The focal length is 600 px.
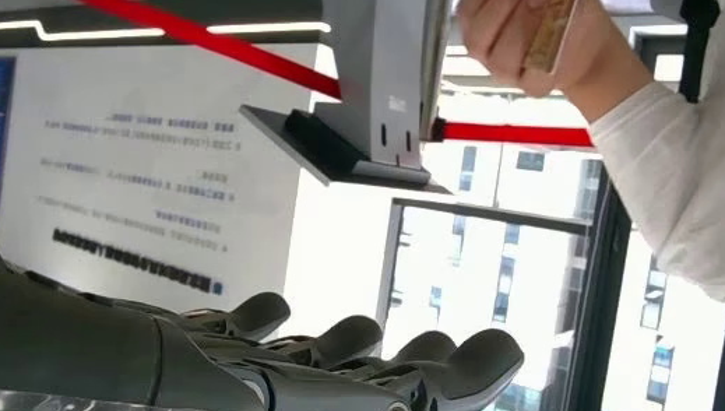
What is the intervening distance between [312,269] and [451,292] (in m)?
1.01

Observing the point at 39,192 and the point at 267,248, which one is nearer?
the point at 267,248

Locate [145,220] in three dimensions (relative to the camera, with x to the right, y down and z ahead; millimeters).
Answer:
(-1366, 93, 3767)

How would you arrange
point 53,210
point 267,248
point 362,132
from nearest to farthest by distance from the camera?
1. point 362,132
2. point 267,248
3. point 53,210

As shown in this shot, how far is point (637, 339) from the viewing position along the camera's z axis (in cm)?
303.4

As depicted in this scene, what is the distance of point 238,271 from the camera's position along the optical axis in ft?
11.03

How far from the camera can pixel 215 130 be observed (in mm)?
3493

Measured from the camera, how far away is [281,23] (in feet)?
11.44

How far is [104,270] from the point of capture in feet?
12.98

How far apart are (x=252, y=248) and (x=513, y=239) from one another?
5.168 feet

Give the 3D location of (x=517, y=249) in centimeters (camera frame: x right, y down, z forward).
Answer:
(93.9, 26.7, 367.2)

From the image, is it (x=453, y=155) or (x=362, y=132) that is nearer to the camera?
(x=362, y=132)

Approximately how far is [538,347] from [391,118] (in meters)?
2.62

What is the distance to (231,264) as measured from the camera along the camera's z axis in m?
3.39

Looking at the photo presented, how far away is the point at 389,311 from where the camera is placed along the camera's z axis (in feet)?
13.52

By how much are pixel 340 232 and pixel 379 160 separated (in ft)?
7.74

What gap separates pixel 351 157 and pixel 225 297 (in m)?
2.39

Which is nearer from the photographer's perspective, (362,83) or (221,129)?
(362,83)

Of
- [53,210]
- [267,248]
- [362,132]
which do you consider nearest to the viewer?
[362,132]

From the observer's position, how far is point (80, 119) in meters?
4.16

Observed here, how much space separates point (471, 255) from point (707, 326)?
4.537 ft

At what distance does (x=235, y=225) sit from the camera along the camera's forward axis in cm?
338.5

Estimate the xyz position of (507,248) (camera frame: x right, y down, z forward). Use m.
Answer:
(0.890, 0.262, 3.712)
